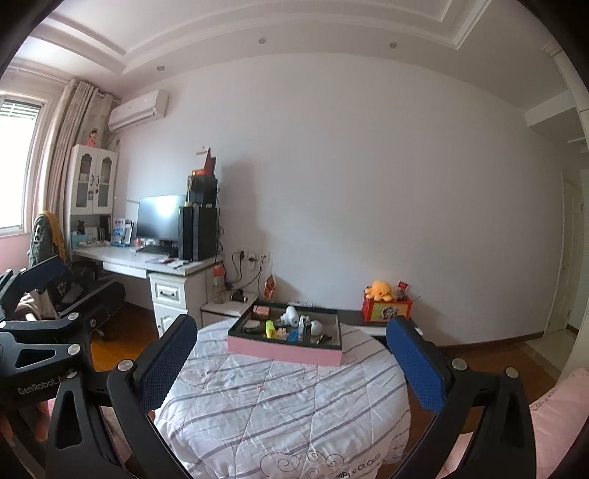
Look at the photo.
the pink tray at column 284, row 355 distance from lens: 0.50 m
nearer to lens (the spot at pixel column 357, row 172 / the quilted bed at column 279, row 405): the quilted bed at column 279, row 405
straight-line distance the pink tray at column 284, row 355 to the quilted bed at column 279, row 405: 0.15 m
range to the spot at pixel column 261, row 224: 1.64 m
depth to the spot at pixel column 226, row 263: 1.71 m
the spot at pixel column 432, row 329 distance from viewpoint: 1.53 m
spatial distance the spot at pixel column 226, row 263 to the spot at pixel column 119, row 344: 1.17 m
